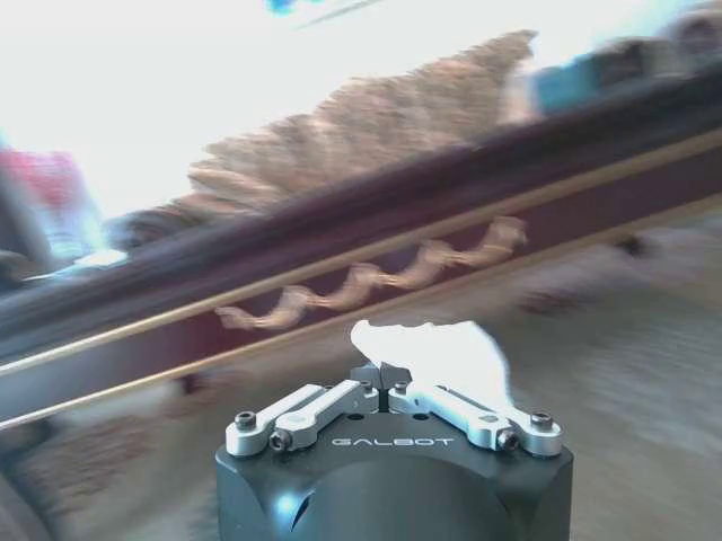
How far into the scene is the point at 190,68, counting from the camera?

83.6 inches

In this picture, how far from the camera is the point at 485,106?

78.6 inches

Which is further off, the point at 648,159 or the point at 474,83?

the point at 474,83

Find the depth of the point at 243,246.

23.5 inches

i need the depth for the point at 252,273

24.0 inches

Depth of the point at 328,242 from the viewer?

23.7 inches

